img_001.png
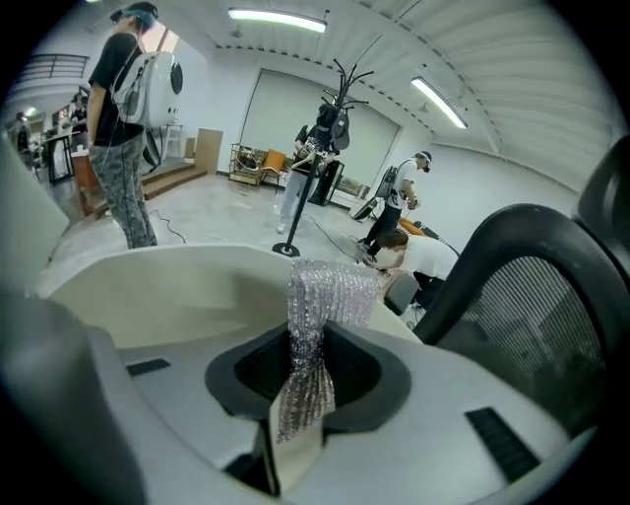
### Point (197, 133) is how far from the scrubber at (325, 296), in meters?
4.15 meters

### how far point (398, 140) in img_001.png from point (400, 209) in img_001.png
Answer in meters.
2.59 meters

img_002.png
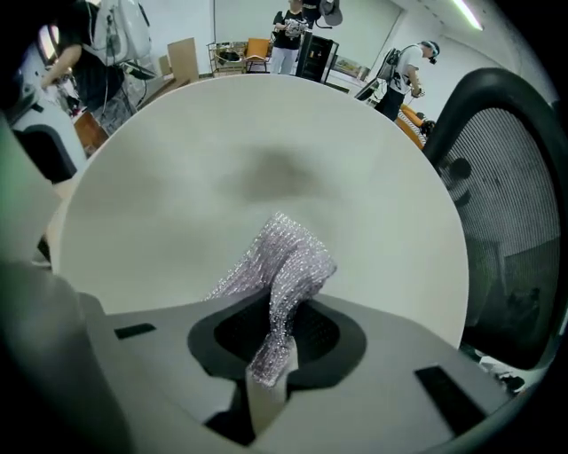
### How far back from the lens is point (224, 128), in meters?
0.11 meters

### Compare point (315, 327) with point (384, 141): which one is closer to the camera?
Point (315, 327)

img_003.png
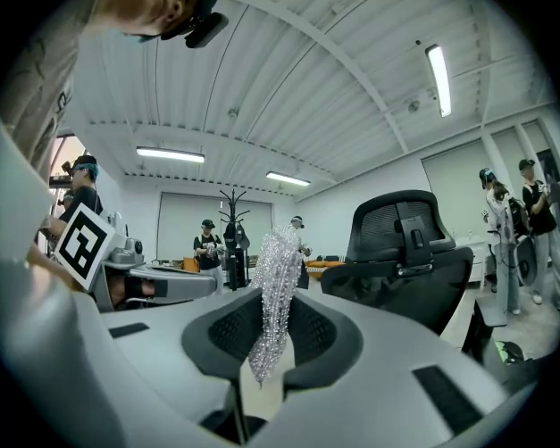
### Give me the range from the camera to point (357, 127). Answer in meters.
1.79 meters

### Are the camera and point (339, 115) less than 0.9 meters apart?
No

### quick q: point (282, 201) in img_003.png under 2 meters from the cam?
No

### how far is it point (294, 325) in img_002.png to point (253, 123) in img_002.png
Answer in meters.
0.19 meters

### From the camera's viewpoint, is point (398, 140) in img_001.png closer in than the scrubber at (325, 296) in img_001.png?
No

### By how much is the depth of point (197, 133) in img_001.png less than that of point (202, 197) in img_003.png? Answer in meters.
1.26 meters

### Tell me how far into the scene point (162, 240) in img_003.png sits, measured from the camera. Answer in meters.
2.75 meters

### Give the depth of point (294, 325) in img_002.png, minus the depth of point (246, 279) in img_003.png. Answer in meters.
-3.26 meters

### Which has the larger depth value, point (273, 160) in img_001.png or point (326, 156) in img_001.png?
Point (273, 160) in img_001.png

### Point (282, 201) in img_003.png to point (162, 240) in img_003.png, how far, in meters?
3.88 meters

